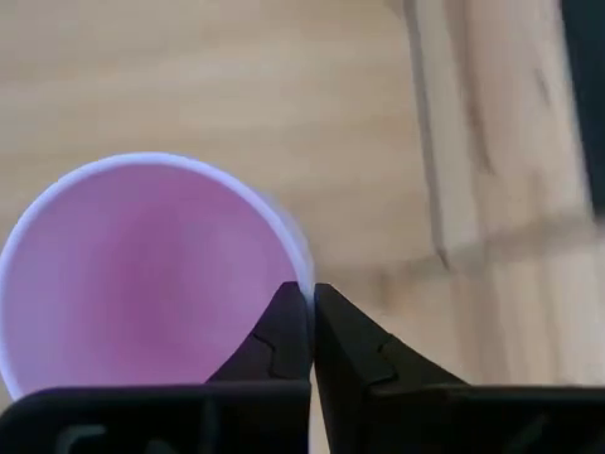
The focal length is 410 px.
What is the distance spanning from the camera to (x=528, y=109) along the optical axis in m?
0.251

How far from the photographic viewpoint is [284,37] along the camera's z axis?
0.227m

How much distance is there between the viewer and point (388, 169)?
0.686 feet

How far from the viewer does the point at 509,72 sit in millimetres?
255

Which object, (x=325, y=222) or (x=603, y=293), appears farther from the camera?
(x=603, y=293)

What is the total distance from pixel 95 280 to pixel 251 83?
0.142m

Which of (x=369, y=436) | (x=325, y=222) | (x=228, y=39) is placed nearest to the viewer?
(x=369, y=436)

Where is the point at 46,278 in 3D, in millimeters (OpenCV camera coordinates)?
(-74, 15, 112)

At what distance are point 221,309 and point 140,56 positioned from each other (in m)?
0.168

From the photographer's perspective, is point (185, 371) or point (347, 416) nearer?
point (347, 416)

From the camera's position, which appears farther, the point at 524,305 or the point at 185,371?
the point at 524,305

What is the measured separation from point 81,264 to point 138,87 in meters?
0.145

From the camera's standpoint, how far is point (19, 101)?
0.774 feet

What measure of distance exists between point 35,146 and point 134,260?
14.7cm

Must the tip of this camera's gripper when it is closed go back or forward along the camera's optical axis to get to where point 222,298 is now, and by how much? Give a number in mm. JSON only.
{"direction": "forward", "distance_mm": 40}

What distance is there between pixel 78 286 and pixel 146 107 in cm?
13.8

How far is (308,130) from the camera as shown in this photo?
0.217m

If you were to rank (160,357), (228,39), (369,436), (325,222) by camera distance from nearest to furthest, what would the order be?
(369,436)
(160,357)
(325,222)
(228,39)

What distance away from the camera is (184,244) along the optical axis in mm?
145

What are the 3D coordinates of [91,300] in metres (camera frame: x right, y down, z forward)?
(-0.068, 0.024, 0.127)

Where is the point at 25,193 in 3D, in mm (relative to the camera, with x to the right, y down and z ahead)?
(-161, -19, 226)

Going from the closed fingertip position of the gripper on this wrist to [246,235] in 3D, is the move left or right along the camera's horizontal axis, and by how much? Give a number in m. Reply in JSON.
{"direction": "left", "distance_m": 0.024}

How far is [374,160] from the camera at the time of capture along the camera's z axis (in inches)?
8.29

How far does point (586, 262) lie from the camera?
236mm

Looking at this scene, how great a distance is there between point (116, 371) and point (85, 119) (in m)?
0.165

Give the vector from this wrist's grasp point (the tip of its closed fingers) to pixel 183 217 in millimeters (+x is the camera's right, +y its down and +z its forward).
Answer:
(-45, -23, 31)

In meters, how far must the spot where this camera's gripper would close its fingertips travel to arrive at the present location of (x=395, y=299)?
0.143
